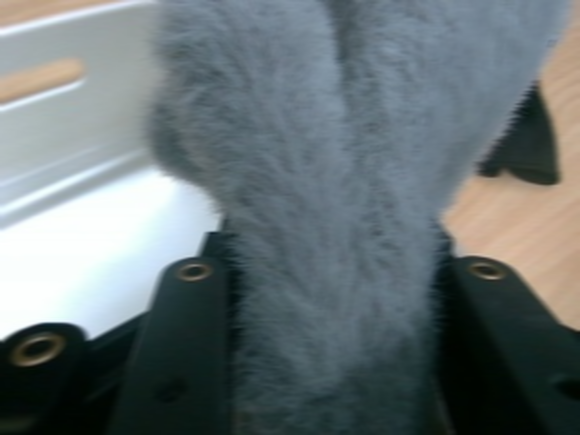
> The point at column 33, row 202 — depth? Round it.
About 0.22 meters
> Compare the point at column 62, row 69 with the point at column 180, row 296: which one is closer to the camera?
The point at column 180, row 296
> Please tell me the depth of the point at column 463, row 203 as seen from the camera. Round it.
About 0.31 meters
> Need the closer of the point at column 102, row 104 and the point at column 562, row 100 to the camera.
The point at column 102, row 104
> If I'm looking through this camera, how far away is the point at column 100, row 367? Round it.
About 0.07 meters
